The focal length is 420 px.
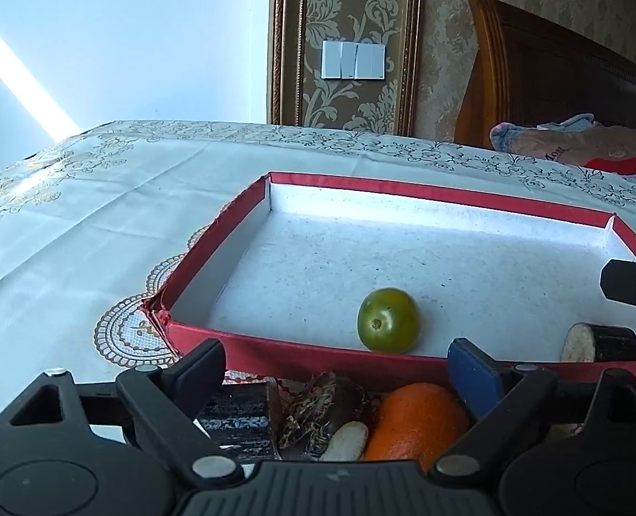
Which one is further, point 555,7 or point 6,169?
point 555,7

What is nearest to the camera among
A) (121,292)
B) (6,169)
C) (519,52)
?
(121,292)

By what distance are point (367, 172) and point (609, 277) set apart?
1.049 feet

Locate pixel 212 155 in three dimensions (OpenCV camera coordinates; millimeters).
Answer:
(-133, -128, 498)

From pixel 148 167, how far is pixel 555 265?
1.442ft

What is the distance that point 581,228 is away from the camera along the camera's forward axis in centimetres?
31.6

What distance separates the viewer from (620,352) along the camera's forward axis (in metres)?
0.166

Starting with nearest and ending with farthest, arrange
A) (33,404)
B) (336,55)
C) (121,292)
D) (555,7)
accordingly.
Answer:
(33,404), (121,292), (336,55), (555,7)

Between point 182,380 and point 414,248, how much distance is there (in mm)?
235

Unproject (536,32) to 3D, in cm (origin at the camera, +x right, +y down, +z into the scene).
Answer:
(74.7, -77.7, 113.4)

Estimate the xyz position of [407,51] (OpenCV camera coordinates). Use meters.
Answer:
(0.229, -0.534, 0.963)

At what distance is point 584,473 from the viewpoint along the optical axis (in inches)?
1.99

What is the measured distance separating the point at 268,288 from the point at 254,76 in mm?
724

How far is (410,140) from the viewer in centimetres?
59.7

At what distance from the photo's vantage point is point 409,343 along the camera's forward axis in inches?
7.90

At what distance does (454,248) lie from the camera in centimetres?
31.0

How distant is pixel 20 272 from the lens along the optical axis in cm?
26.0

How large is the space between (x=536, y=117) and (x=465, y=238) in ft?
3.807

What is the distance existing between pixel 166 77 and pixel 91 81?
0.166 metres

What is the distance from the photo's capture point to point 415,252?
30.6 cm

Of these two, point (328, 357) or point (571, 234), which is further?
point (571, 234)

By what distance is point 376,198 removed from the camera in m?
0.338

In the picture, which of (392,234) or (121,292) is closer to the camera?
(121,292)
